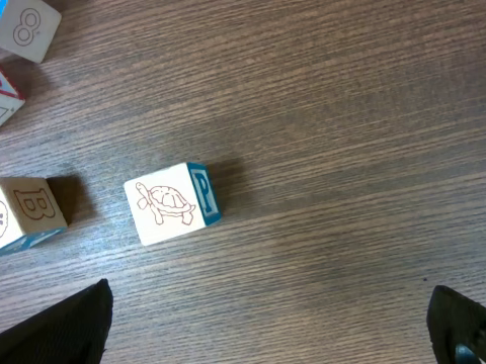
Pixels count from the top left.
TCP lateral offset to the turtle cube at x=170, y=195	Left: 1.7 inches
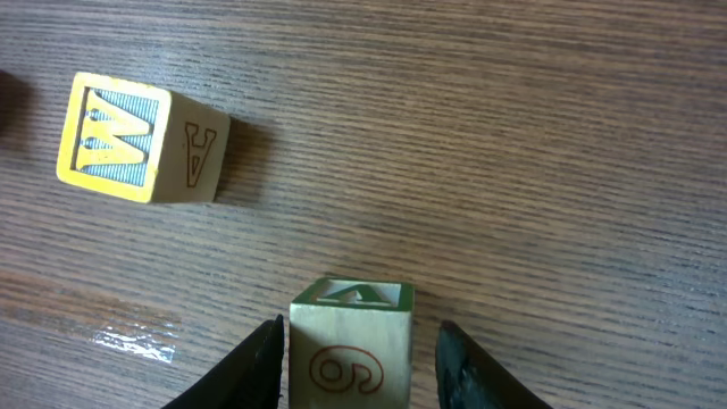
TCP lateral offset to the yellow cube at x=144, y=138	Left: 2.2 inches
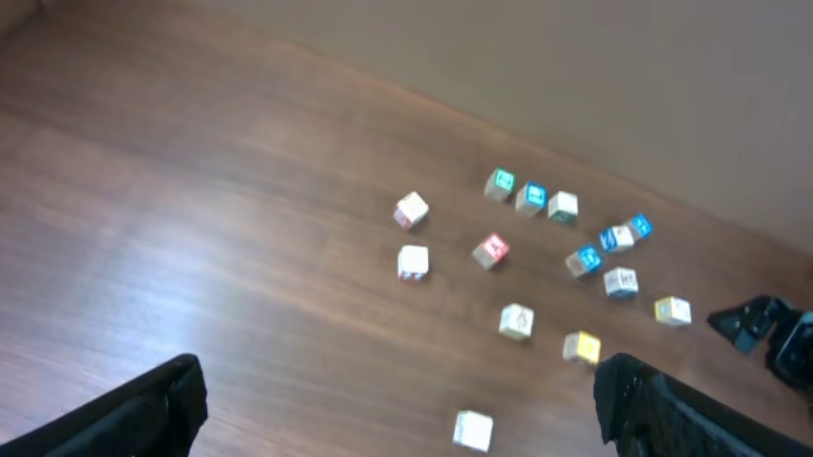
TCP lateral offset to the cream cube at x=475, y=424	Right: 2.8 inches
